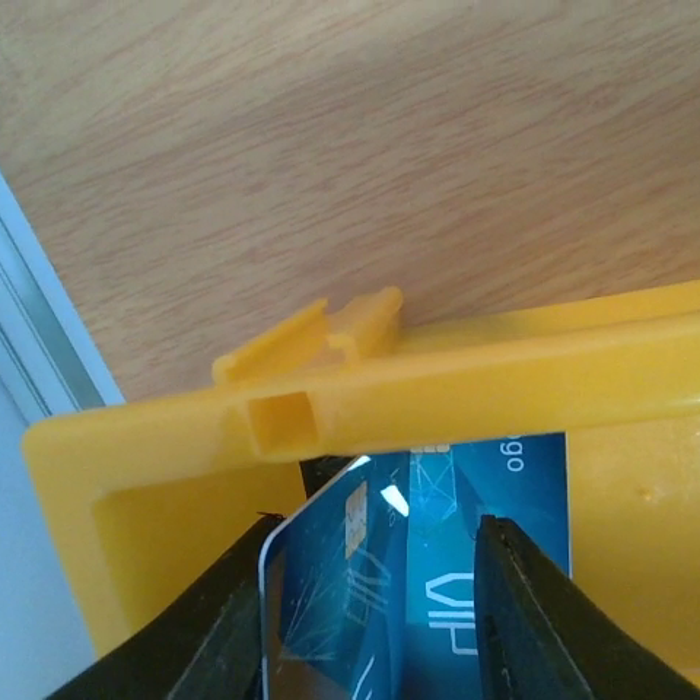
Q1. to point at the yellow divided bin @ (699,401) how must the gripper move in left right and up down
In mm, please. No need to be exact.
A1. Shift 32 millimetres to the right and 42 millimetres up.

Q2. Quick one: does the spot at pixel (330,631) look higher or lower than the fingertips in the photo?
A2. In the photo, the spot at pixel (330,631) appears lower than the fingertips.

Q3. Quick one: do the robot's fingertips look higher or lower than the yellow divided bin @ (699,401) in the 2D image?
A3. The robot's fingertips are lower in the 2D image.

